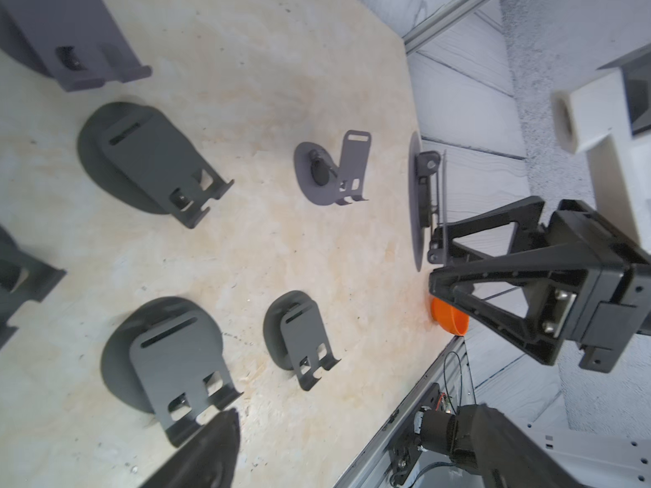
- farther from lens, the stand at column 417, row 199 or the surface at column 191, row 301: surface at column 191, row 301
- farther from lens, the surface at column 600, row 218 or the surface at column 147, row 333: surface at column 147, row 333
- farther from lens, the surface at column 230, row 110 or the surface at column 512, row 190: surface at column 512, row 190
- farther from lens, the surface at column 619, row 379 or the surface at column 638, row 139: surface at column 619, row 379
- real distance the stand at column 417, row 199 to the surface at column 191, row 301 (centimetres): 20.7
